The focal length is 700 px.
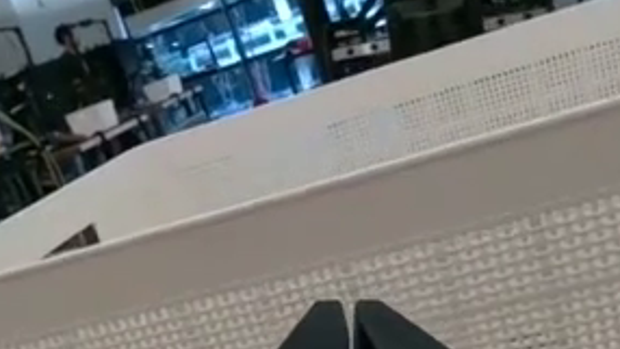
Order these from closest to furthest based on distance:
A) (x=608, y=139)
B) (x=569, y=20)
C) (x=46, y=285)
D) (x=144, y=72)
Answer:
(x=608, y=139) < (x=46, y=285) < (x=569, y=20) < (x=144, y=72)

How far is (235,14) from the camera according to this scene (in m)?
5.34

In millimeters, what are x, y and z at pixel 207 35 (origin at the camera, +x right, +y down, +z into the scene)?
(-791, -1053, 5361)

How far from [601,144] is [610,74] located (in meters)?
0.29

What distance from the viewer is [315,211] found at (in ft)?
0.66

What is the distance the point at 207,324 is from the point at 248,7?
5300mm

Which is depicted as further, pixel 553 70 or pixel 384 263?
pixel 553 70

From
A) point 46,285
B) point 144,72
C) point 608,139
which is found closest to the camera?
point 608,139

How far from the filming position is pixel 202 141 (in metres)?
0.51

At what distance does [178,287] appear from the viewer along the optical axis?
0.710ft

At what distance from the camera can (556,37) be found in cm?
45.2

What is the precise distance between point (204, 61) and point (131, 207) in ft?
16.46

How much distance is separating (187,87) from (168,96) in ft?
0.53

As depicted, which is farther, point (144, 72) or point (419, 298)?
point (144, 72)

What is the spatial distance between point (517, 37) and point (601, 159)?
11.28 inches

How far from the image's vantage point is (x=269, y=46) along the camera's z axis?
17.514 ft

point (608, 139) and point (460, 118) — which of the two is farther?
point (460, 118)

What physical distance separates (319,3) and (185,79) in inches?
167.59

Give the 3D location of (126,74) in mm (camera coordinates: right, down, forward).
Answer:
(-1404, -758, 5328)

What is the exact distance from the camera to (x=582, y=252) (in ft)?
0.64

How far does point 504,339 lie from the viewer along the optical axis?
0.680ft

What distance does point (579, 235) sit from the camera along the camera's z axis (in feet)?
0.64

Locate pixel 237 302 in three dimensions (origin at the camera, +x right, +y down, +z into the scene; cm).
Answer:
(-2.3, 4.0, 21.5)
